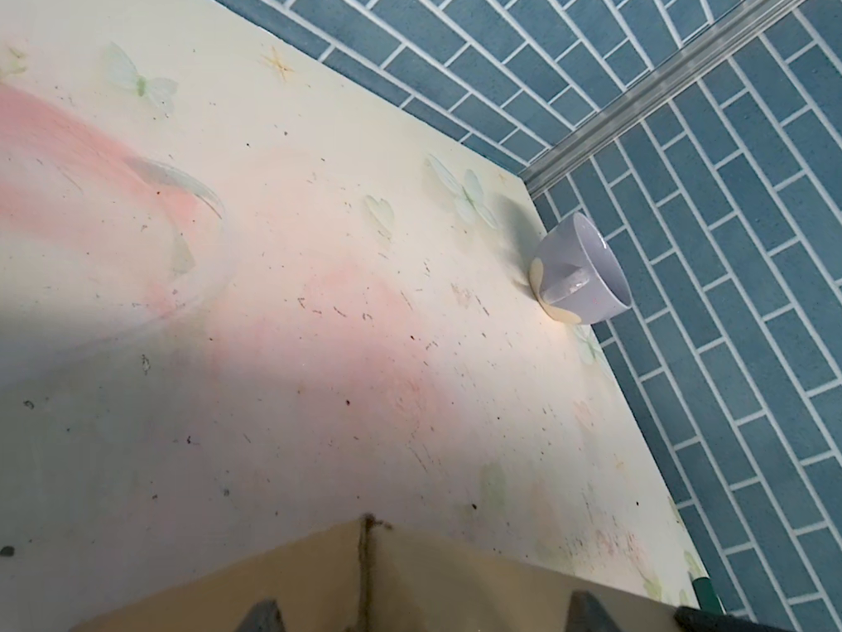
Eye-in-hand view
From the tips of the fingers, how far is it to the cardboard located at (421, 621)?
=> 3 mm
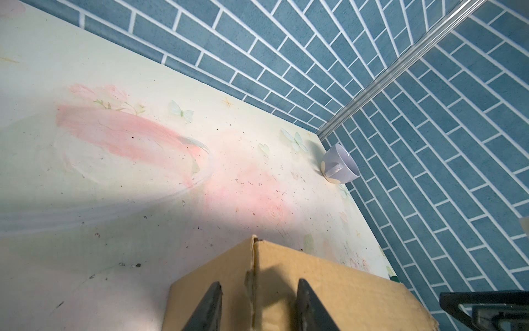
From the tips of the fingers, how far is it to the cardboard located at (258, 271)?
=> 9 mm
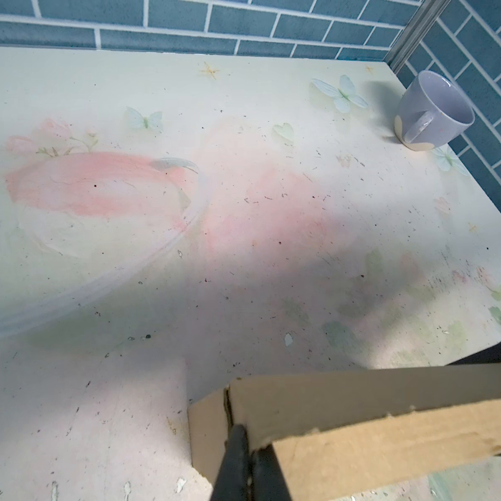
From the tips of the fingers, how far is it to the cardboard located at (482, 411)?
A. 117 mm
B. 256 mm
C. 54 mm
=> A. 117 mm
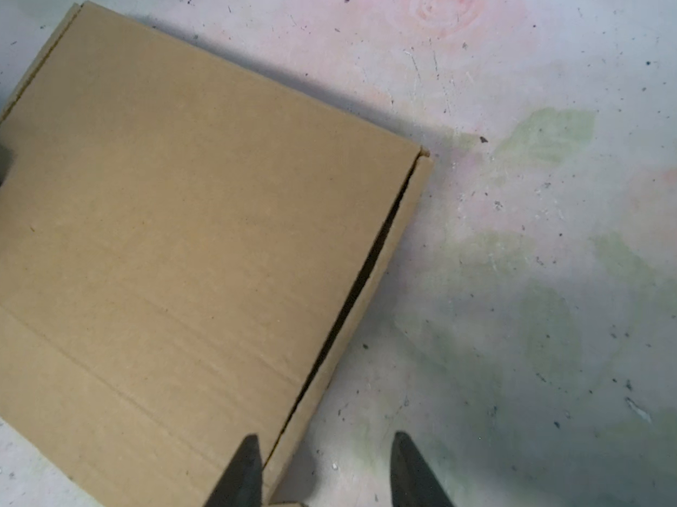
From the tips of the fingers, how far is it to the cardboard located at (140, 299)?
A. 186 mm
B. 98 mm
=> B. 98 mm
